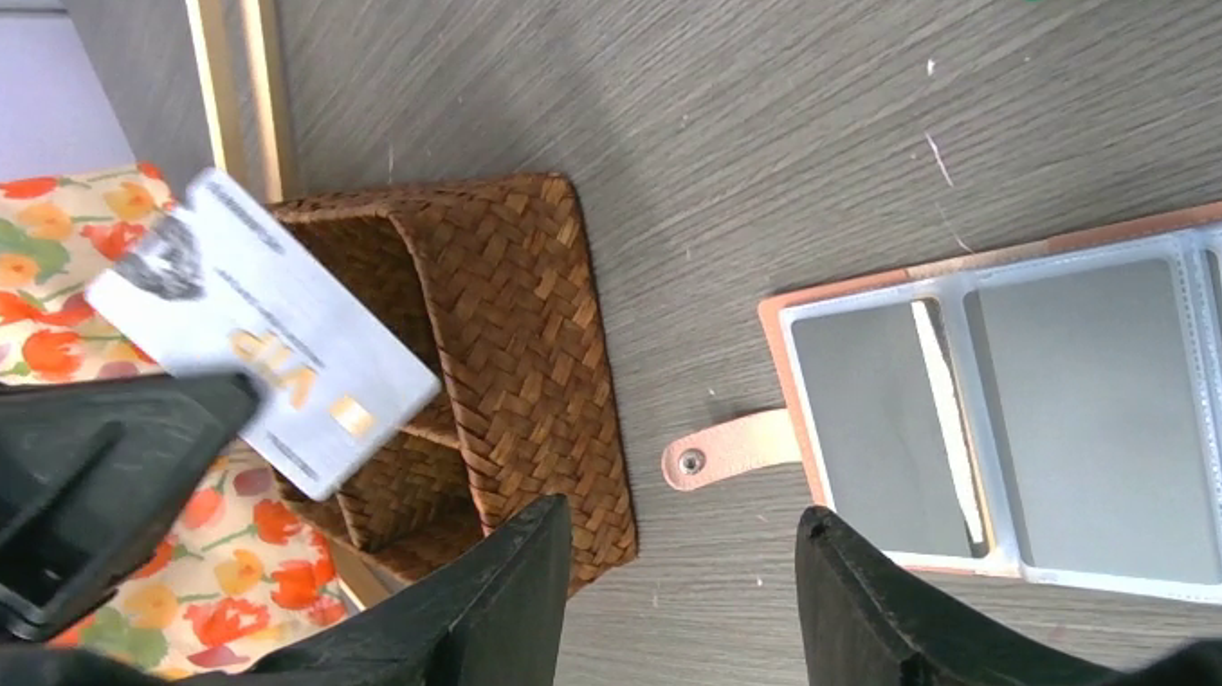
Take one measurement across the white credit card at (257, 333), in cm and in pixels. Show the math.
Actual size ≈ 8.6 cm
Edge pixels: (149, 229), (378, 451)
Size in the image = √((378 − 149)² + (451 − 229)²) = 319 px
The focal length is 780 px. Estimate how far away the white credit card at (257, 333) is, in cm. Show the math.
Depth = focal length × actual size / size in the image = 780 × 8.6 / 319 = 21.0 cm
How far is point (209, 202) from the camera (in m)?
0.212
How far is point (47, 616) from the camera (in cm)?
20.6
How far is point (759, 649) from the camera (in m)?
0.354
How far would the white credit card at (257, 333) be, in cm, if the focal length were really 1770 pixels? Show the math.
Depth = focal length × actual size / size in the image = 1770 × 8.6 / 319 = 47.7 cm
